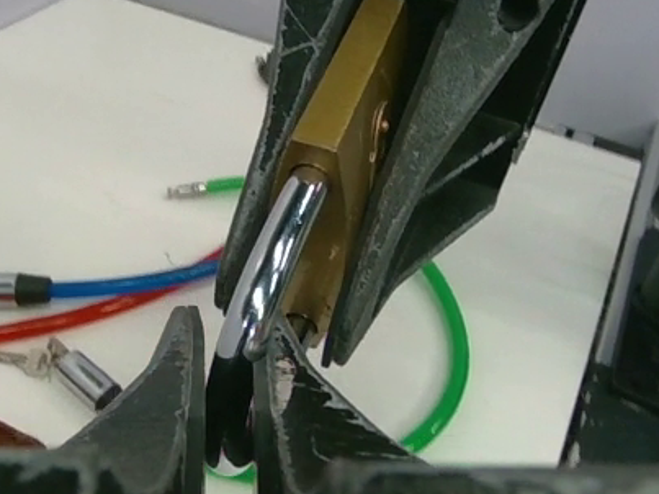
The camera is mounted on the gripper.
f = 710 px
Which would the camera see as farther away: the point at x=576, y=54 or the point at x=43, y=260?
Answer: the point at x=576, y=54
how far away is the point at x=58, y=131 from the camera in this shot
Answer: 65.0 centimetres
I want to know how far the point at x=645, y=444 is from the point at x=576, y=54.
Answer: 45.6 centimetres
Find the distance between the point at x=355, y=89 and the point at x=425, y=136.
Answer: 2.3 centimetres
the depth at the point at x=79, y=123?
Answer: 66.3 centimetres
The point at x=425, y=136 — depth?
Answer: 14.8 centimetres
